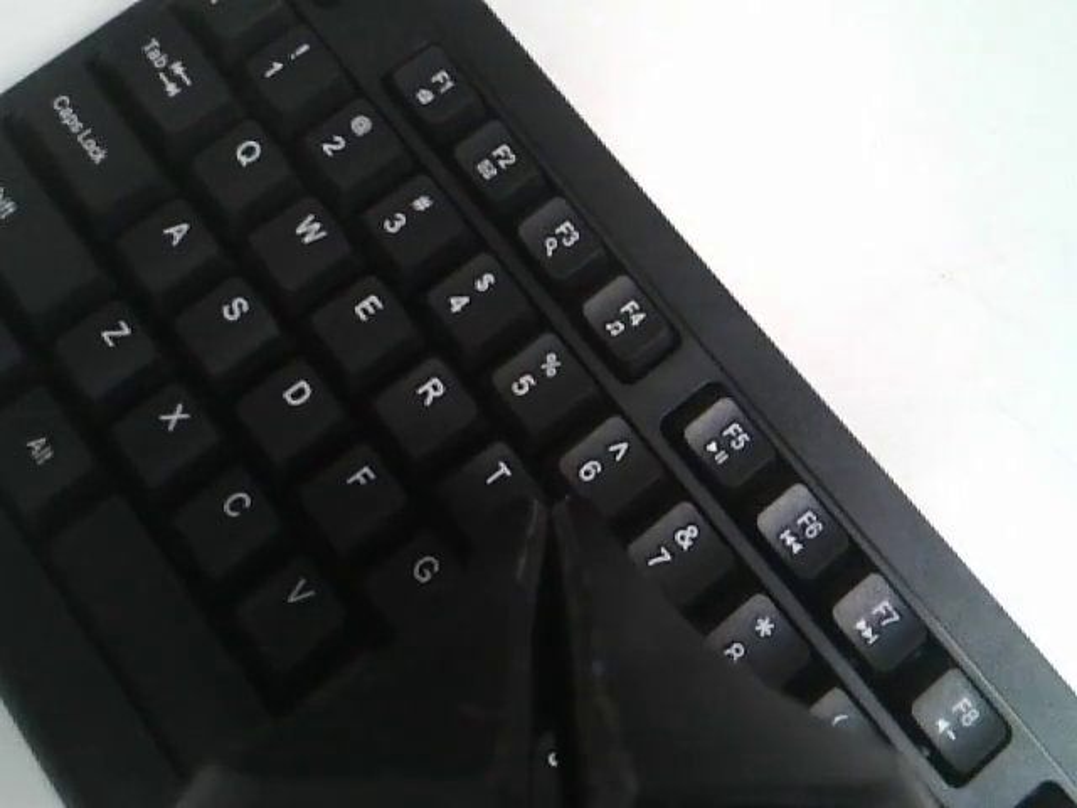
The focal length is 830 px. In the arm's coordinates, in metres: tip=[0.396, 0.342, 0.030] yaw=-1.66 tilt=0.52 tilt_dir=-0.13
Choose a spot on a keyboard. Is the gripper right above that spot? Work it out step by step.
Keyboard: pixel (342, 298)
Where the gripper would land: (541, 587)
Gap right in the image ≈ -0.037 m
Gap up in the image ≈ 0.050 m
Image right, in the arm's axes = (cos(yaw), sin(yaw)) = (cos(-1.66), sin(-1.66)) = (-0.089, -0.996)
Image up, in the arm's axes = (-sin(yaw), cos(yaw)) = (0.996, -0.089)
Move = gap right × image right + gap up × image up = -0.037 × (-0.089, -0.996) + 0.050 × (0.996, -0.089) = (0.053, 0.032) m
Target = tip + move = (0.396, 0.342) + (0.053, 0.032) = (0.449, 0.374) m
Distance to move = √(0.053² + 0.032²) = 0.062 m
Lined up (within 0.02 m)? 0.062 ≥ 0.02, so no
